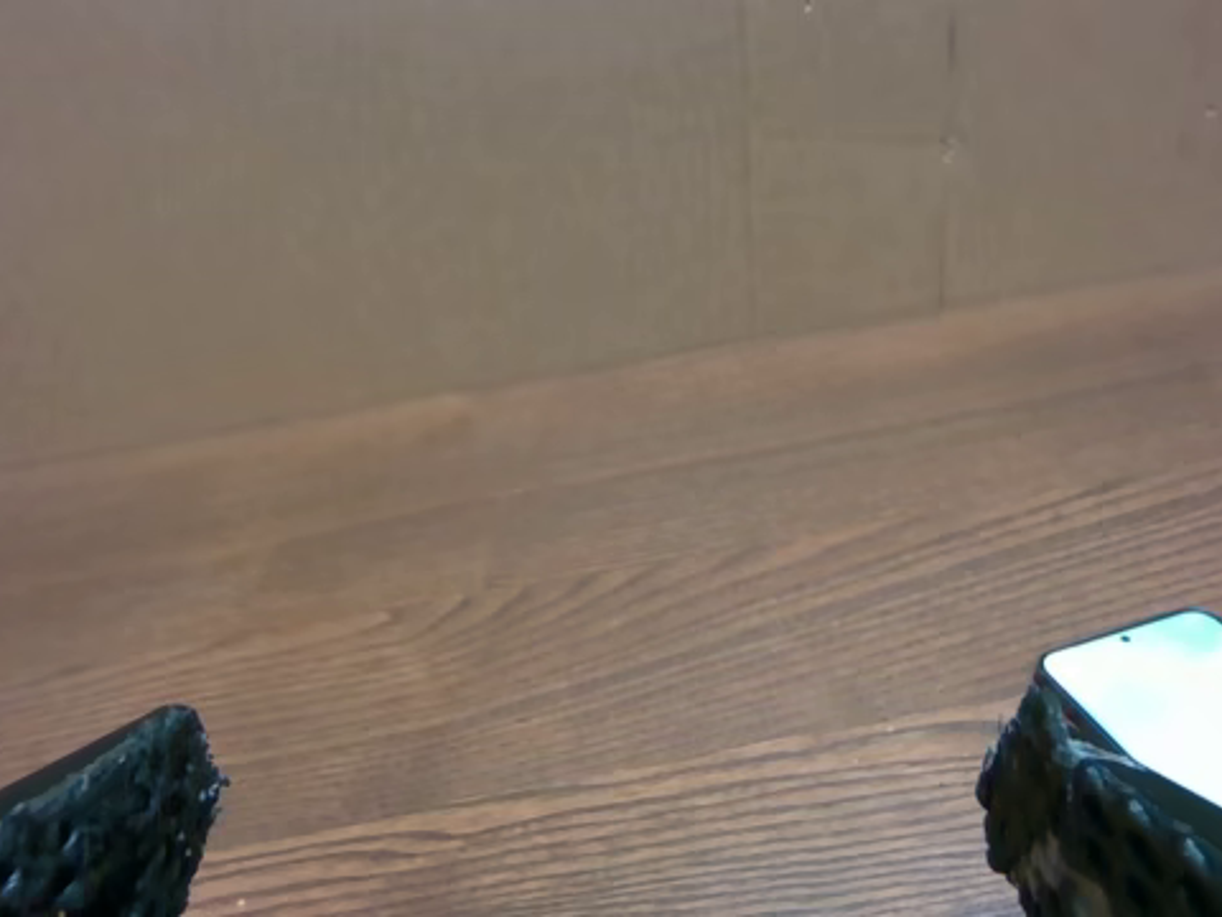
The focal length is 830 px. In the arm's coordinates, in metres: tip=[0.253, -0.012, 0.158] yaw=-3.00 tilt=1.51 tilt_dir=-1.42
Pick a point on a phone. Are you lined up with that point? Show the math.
Phone: pixel (1177, 691)
Going straight down, the gripper lands: below the image
Offset right in the image ≈ 0.179 m
Offset up in the image ≈ 0.144 m
Image right, in the arm's axes = (cos(yaw), sin(yaw)) = (cos(-3.00), sin(-3.00)) = (-0.990, -0.141)
Image up, in the arm's axes = (-sin(yaw), cos(yaw)) = (0.141, -0.990)
Move = offset right · image right + offset up · image up = 0.179 · (-0.990, -0.141) + 0.144 · (0.141, -0.990) = (-0.157, -0.168) m
Goal = tip + move = (0.253, -0.012) + (-0.157, -0.168) = (0.096, -0.180) m
Distance to move = √((-0.157)² + (-0.168)²) = 0.230 m
Lined up (within 0.02 m)? 0.230 ≥ 0.02, so no
